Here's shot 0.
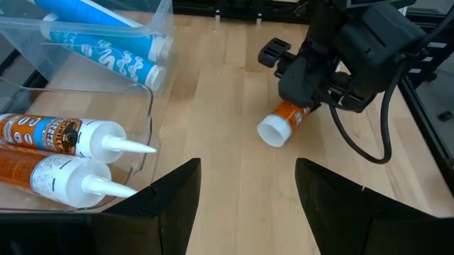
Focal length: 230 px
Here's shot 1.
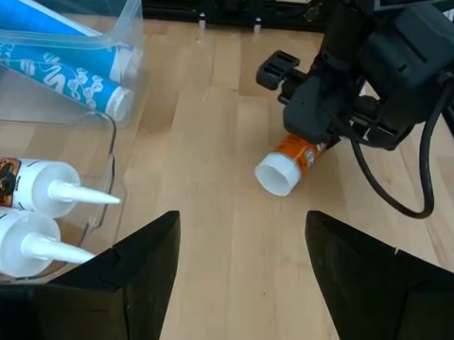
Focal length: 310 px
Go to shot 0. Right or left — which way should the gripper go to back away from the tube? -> Right
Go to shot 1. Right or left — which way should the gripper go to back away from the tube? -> Right
